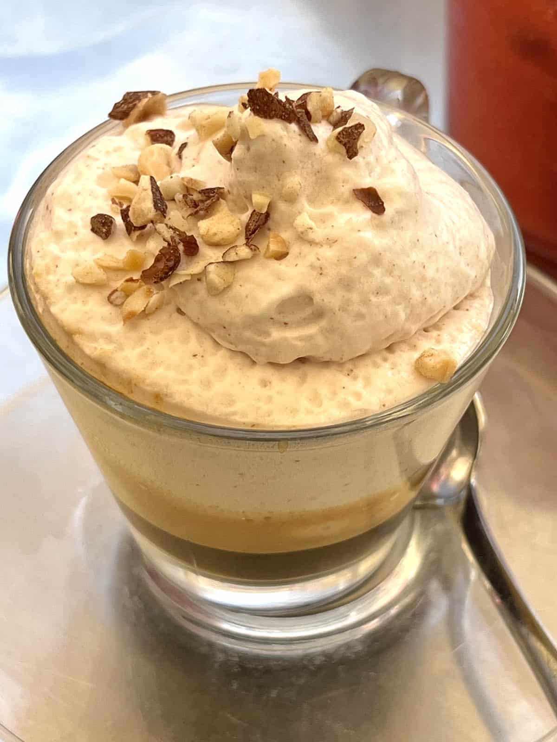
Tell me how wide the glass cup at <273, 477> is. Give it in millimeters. Roughly 69 mm.
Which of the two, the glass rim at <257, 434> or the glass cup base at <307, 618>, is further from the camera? Probably the glass cup base.
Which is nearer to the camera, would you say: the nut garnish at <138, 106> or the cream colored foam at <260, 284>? the cream colored foam
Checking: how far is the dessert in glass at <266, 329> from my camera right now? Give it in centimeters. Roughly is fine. Somewhere near 15 cm.
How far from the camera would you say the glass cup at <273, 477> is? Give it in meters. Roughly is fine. Depth: 0.16 m.
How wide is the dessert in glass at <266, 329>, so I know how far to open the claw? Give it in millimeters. Looks like 73 mm.
